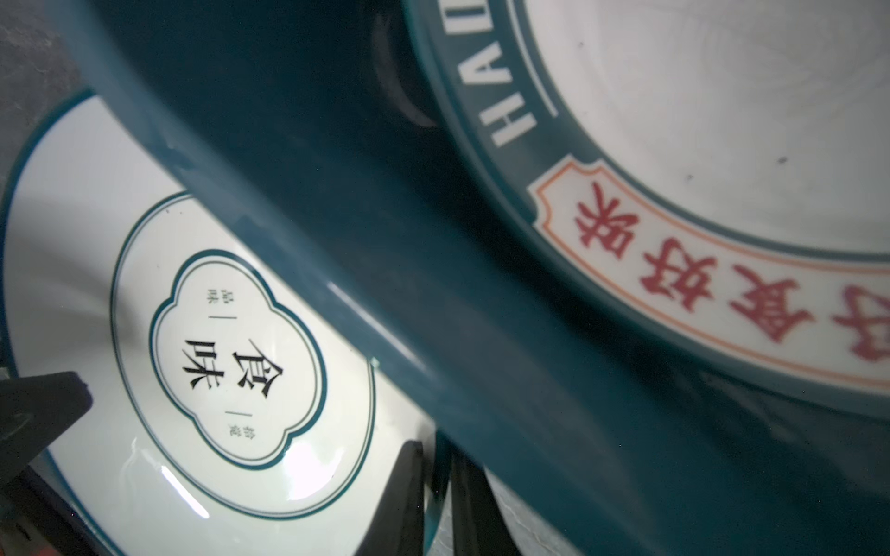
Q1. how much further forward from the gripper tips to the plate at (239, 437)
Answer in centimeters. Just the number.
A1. 2.7

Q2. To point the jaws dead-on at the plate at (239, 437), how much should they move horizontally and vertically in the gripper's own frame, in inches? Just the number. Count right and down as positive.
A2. (-3.1, 1.1)

